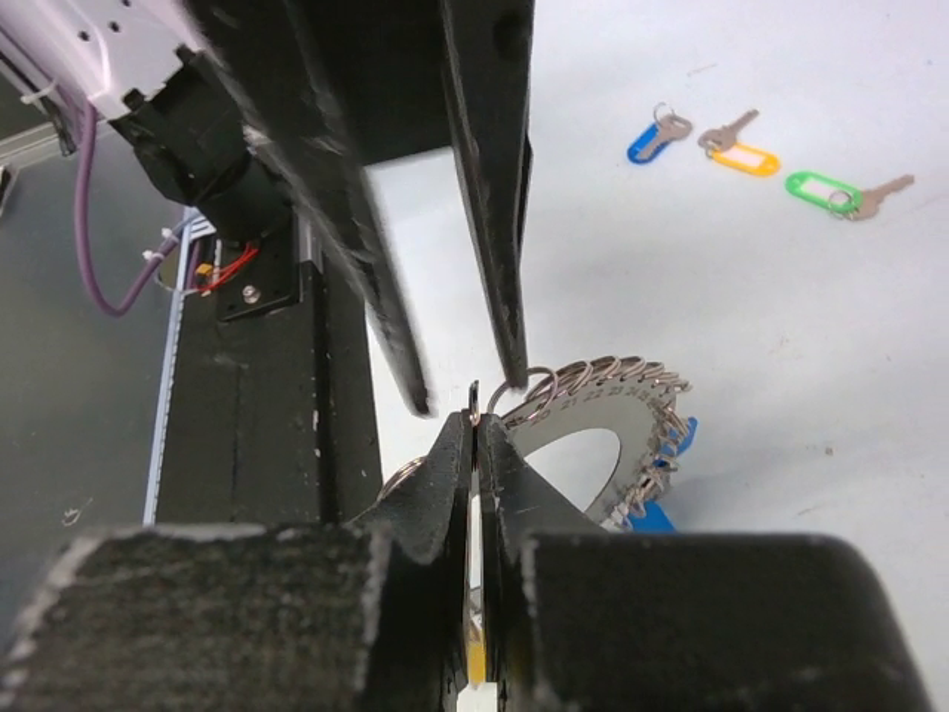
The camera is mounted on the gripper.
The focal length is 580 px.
1. After a vertical cut through the gripper's center, which piece, left or right, should I keep to get rid of the yellow tag @ column 756, row 162?
1) right
2) left
2
2. Placing a thin print of this photo face down on a lightbox and looking down through the paper, which side would the blue-tagged key @ column 670, row 126 appear on: left or right?
1) left
2) right
1
